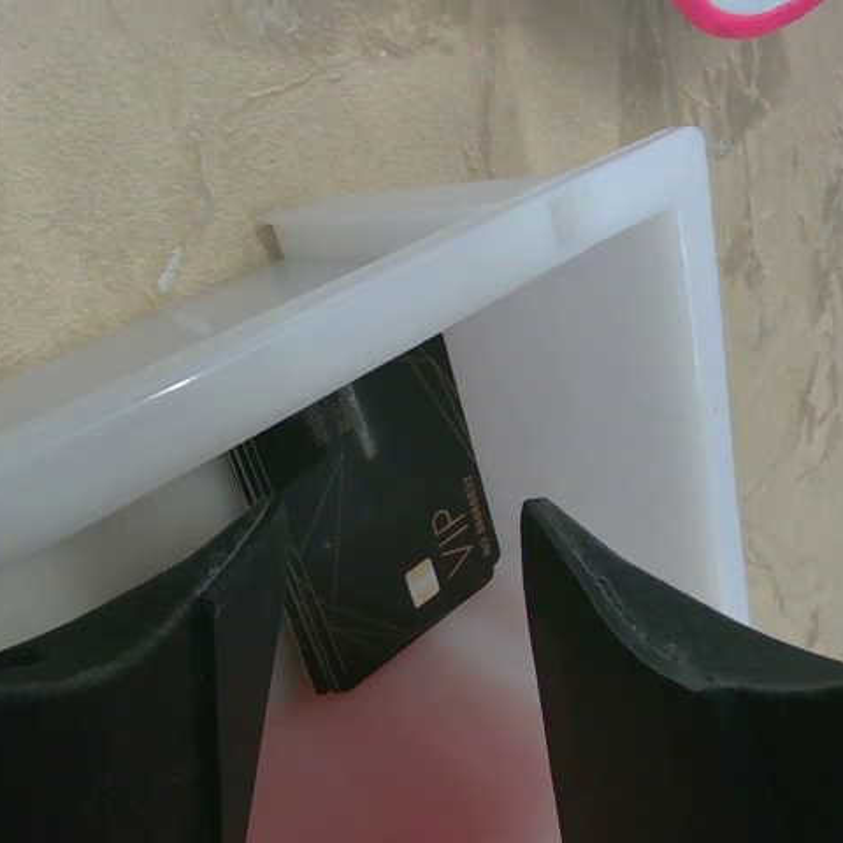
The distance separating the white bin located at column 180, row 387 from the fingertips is 80 mm.
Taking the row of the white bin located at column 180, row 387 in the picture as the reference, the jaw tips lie below it.
